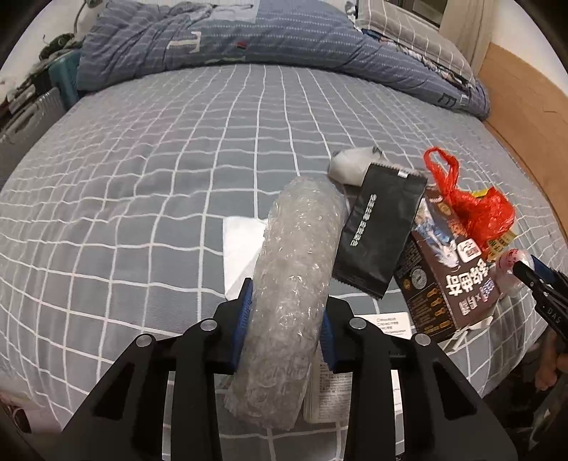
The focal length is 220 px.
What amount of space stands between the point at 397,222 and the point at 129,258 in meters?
0.240

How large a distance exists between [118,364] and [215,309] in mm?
105

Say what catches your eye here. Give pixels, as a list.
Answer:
- clear bubble-wrap roll (296, 283)

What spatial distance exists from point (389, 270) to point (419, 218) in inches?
2.20

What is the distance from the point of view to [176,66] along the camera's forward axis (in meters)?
0.556

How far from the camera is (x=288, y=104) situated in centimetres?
39.1

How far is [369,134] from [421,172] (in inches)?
4.67

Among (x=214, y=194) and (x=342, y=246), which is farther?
(x=214, y=194)

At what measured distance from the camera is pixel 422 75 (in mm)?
574

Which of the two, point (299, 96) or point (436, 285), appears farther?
point (299, 96)

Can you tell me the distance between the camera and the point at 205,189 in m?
0.221

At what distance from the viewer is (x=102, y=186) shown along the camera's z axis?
21.1 centimetres

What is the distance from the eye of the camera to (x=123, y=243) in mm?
172

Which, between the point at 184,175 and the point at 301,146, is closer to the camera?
the point at 184,175

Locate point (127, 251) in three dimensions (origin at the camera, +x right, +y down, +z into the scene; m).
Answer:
(-0.145, 0.018, 0.168)

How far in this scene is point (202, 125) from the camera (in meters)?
0.306

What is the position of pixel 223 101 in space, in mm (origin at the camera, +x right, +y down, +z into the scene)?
(-120, -268, 377)

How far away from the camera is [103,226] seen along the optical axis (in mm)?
180
